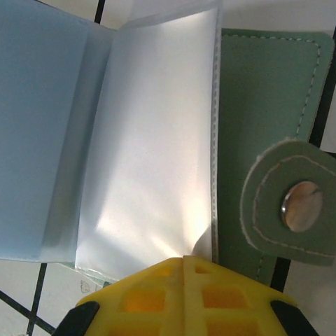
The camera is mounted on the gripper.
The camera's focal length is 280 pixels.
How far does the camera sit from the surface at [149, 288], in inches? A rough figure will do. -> Somewhere near 3 inches.
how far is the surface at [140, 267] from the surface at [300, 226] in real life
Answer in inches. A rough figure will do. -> Approximately 2 inches.
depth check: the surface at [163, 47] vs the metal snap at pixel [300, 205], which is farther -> the surface at [163, 47]
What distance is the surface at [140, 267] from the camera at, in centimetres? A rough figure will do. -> It's about 10 centimetres away.
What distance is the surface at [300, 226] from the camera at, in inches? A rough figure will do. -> Around 3 inches.
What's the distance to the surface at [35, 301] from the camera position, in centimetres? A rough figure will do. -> Estimated at 13 centimetres.
